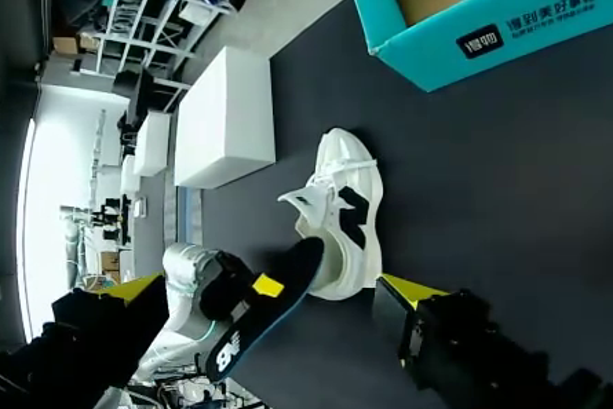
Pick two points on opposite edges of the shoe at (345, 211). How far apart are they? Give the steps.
Physical size ≈ 14.3 cm
Edges: (296, 227), (380, 200)
Apparent size = √((380 - 296)² + (227 - 200)²) = 88 px
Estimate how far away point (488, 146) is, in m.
0.310
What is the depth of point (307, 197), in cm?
40.5
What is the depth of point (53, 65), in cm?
370.4
